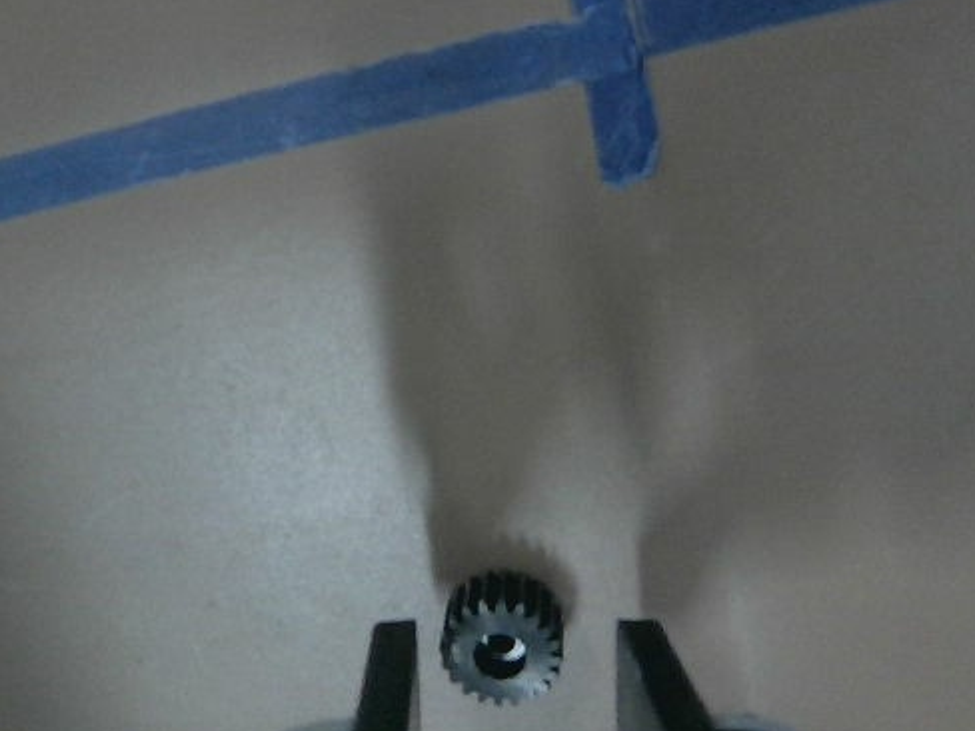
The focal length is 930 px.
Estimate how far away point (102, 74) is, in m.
0.15
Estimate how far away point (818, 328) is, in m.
0.15
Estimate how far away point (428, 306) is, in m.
0.16
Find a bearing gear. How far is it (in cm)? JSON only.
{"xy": [504, 624], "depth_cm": 15.9}
